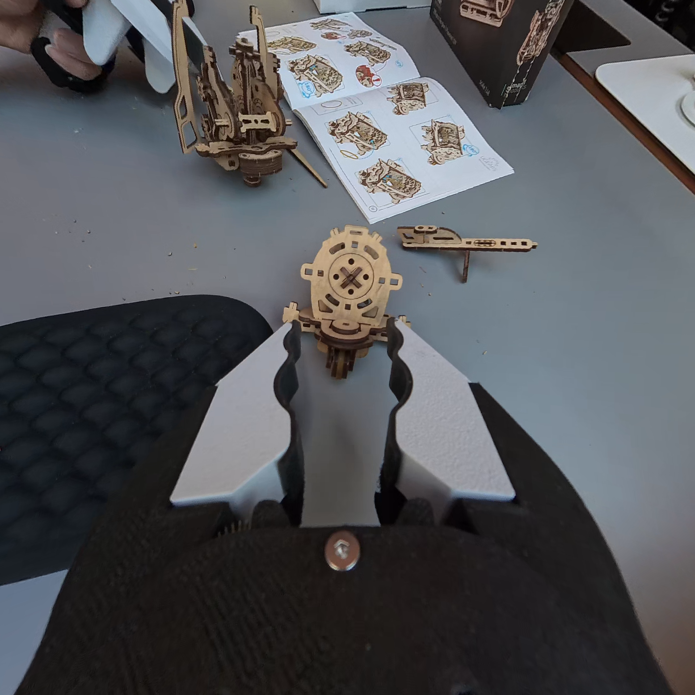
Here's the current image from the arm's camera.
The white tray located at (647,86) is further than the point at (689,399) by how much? about 12.8 centimeters
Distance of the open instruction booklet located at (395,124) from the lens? about 26.0 centimeters
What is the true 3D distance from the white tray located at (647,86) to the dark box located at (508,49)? about 18.3 centimeters
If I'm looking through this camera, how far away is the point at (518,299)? about 19.9 centimeters
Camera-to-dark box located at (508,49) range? about 25.0 centimeters
